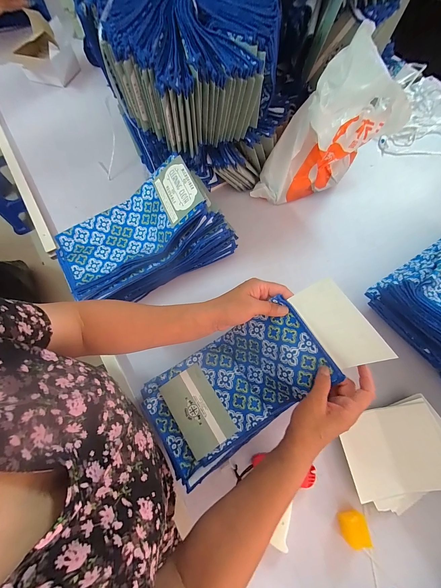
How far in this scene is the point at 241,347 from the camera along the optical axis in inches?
16.49

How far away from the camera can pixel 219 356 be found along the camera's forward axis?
41.7 centimetres

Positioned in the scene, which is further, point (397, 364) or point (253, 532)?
point (397, 364)

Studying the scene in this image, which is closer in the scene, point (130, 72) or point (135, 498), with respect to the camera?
point (135, 498)

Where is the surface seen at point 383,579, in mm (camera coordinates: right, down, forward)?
(240, 421, 372)

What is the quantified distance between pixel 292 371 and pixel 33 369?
0.307 metres

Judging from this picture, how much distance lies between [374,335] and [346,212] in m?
0.437

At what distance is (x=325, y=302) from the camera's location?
12.55 inches

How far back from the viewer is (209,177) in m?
0.561

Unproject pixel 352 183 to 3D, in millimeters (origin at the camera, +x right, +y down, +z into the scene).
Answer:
(327, -274, 628)

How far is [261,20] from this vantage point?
1.245ft

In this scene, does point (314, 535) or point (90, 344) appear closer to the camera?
point (90, 344)

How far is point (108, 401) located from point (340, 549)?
0.433 meters

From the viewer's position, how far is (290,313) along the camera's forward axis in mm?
359

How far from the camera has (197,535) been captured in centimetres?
30.7

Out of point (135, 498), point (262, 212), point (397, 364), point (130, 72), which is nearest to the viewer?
point (135, 498)

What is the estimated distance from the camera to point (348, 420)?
309 millimetres

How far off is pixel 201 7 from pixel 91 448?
0.617 meters

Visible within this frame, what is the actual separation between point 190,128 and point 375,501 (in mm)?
675

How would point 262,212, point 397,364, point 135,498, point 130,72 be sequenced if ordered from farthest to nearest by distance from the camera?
point 262,212 > point 397,364 > point 130,72 > point 135,498

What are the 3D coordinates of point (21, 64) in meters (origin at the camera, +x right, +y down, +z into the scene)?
(-0.575, -0.663, 0.729)

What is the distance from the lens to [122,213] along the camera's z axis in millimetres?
513

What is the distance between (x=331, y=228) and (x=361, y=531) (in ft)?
1.895
